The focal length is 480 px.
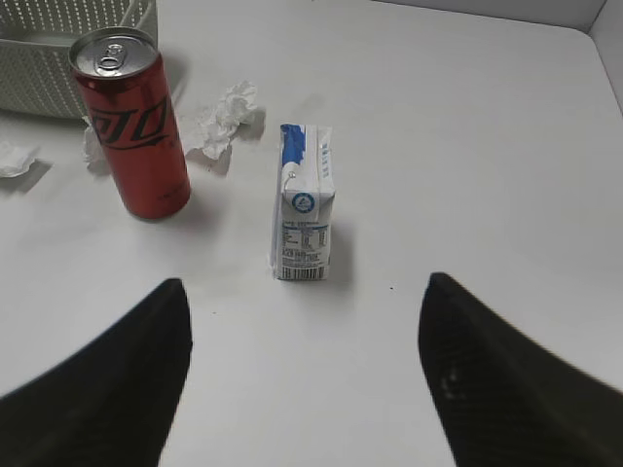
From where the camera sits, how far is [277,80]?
1.662 feet

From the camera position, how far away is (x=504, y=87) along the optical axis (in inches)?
20.56

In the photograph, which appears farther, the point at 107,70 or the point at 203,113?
the point at 203,113

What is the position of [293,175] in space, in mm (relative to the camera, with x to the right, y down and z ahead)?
(-12, -24, 288)

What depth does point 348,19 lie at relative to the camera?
0.59 meters

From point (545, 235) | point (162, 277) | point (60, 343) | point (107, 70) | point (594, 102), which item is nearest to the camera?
point (107, 70)

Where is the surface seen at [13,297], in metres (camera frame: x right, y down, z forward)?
(-0.210, 0.057, 0.336)

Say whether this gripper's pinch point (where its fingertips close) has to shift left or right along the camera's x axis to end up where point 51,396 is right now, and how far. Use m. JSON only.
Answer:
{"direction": "left", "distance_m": 0.037}

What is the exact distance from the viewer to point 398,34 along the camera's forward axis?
1.887 feet

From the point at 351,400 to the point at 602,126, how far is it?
0.39 m

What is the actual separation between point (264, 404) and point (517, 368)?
0.25 m

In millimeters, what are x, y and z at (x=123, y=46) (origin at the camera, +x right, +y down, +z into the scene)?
(-117, -104, 297)

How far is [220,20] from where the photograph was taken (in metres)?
0.57

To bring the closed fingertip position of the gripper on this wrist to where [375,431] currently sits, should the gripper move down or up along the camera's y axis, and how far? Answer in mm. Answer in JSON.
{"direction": "down", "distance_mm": 107}

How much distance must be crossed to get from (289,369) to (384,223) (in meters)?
0.14

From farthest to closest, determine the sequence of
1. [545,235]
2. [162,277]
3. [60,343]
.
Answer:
[545,235] > [162,277] > [60,343]

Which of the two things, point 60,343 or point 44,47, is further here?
point 44,47

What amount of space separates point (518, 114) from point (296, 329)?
1.083 feet

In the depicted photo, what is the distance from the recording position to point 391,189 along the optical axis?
420mm

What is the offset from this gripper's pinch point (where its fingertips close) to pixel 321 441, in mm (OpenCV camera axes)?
(6, 110, 167)

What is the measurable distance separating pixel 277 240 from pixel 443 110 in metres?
0.26

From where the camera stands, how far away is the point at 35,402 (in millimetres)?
69

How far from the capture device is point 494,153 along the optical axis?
456 millimetres

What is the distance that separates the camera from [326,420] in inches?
11.64

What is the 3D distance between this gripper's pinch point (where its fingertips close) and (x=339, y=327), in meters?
0.22

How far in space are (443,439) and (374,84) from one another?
354 millimetres
